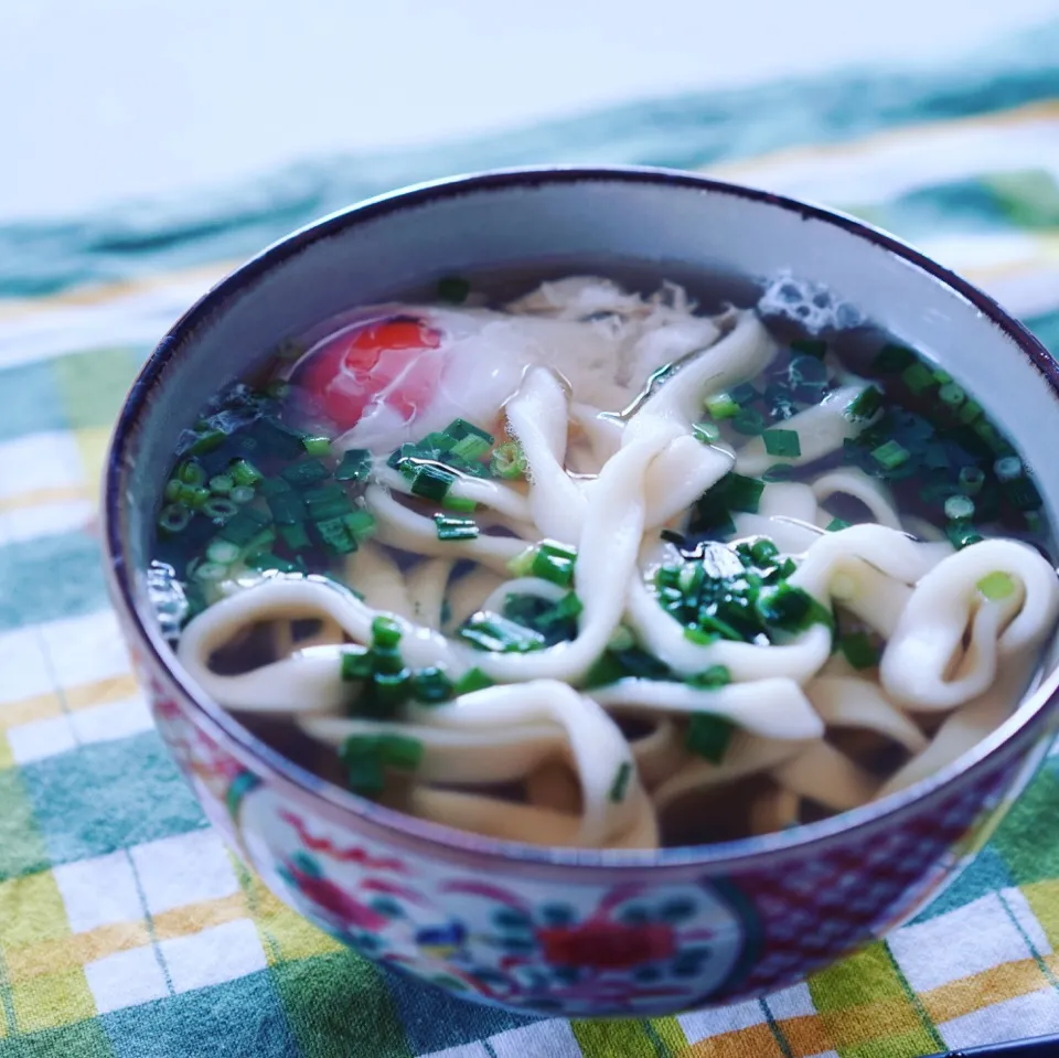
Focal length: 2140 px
Find the real distance, not the image one, between the thick white noodle at (303, 665) and the chopped green onion at (500, 634). (in mm) Answer in JSON.
Answer: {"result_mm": 32}
the depth at the chopped green onion at (500, 634)? (in mm) Answer in JSON.
Answer: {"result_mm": 345}
farther from camera: the spot at (41, 520) or the thick white noodle at (303, 665)? Answer in JSON.
Answer: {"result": "spot at (41, 520)"}
Tell me how far into the scene the spot at (819, 448) sits, measured from the camera. (in mm) Answer in JSON.
Answer: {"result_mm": 385}
